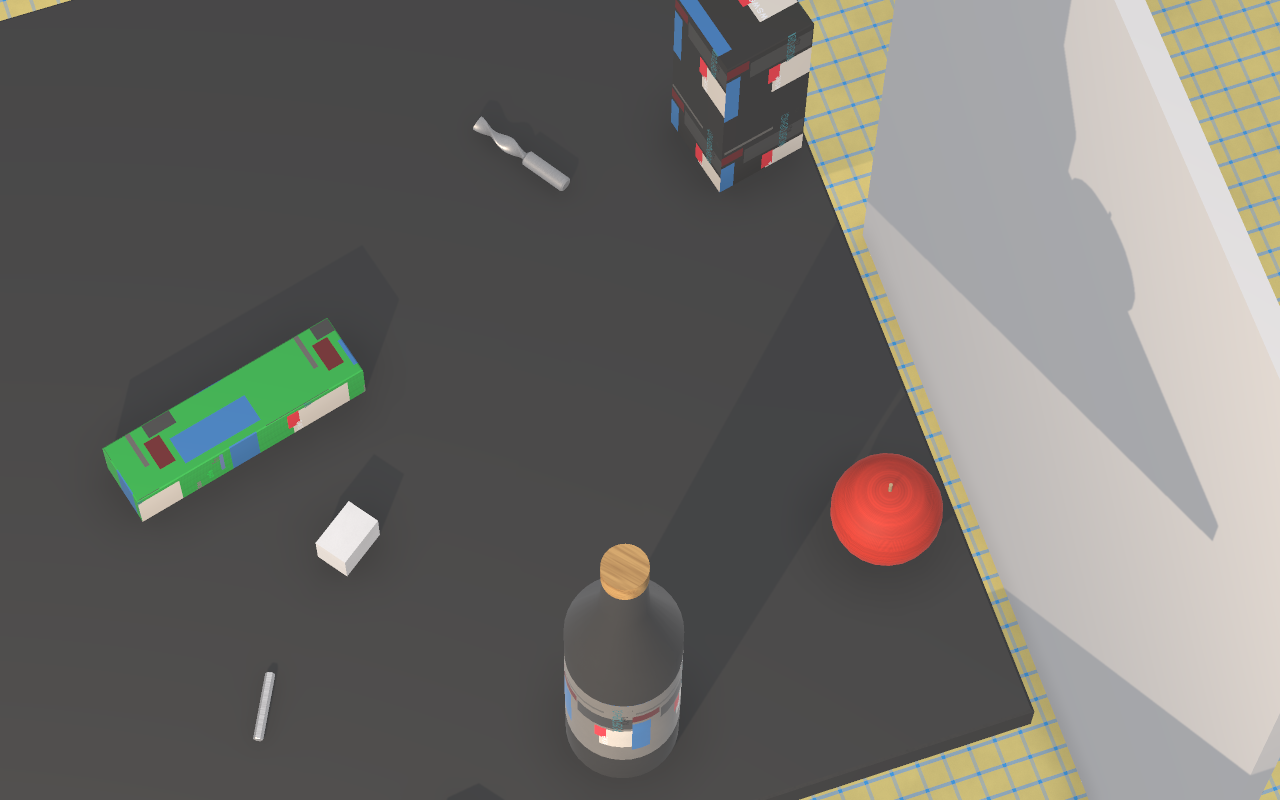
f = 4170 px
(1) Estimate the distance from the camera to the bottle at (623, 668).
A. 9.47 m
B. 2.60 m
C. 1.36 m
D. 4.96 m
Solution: B. 2.60 m
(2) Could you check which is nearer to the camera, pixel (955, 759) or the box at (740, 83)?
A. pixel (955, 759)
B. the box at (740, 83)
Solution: B. the box at (740, 83)
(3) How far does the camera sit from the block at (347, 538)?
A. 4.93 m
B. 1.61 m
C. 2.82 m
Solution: C. 2.82 m
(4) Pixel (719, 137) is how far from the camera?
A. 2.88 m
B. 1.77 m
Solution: A. 2.88 m
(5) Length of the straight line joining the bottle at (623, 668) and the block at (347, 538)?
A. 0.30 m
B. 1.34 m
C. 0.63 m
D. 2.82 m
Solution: A. 0.30 m
